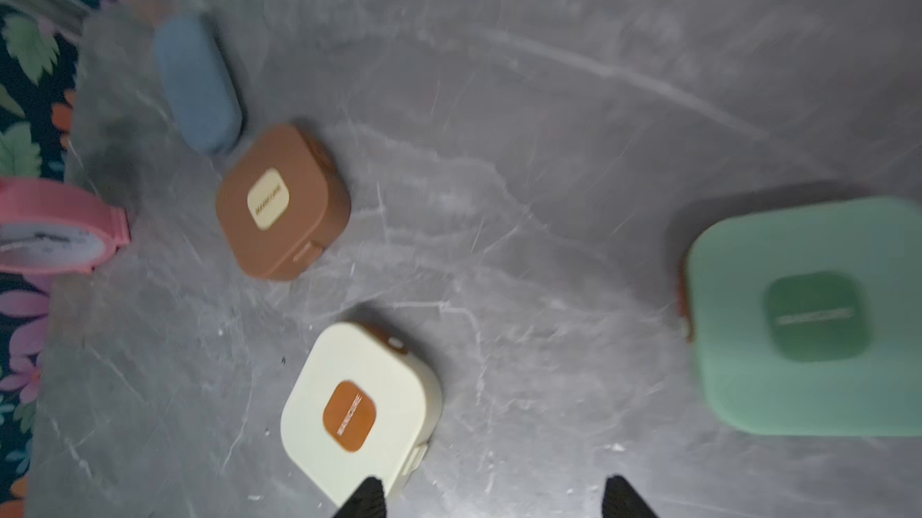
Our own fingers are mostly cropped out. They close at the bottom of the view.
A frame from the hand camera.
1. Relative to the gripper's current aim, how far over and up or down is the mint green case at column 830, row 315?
Right 174 millimetres, up 4 millimetres
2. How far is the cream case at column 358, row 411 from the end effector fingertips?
About 182 millimetres
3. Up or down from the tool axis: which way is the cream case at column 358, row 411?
Down
